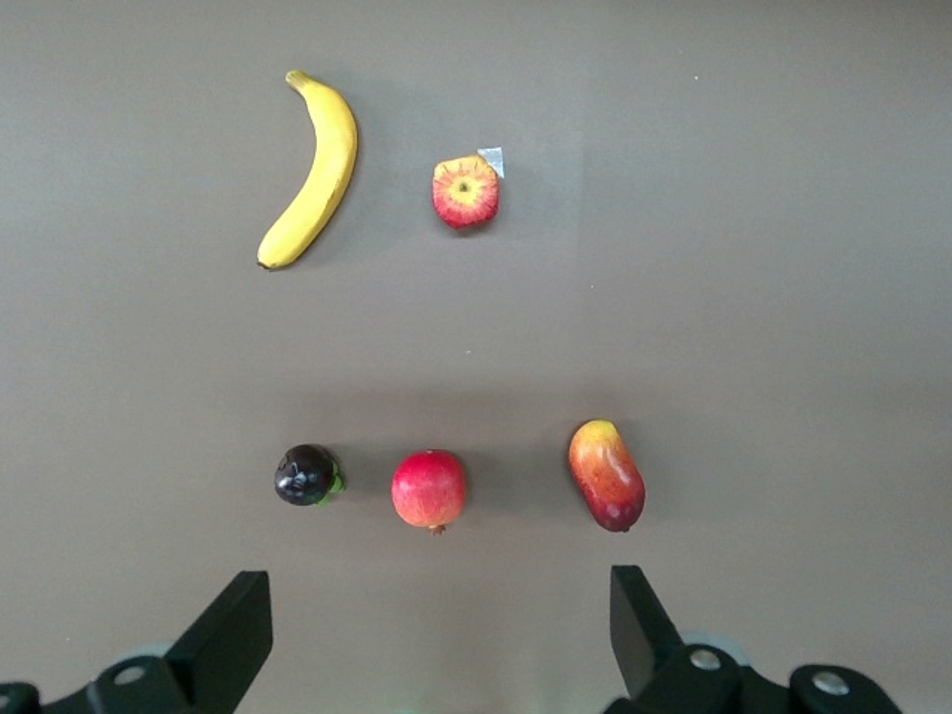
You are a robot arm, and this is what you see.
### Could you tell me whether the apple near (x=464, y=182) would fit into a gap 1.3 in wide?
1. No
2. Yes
1

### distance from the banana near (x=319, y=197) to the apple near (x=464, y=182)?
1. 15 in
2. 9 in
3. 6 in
3

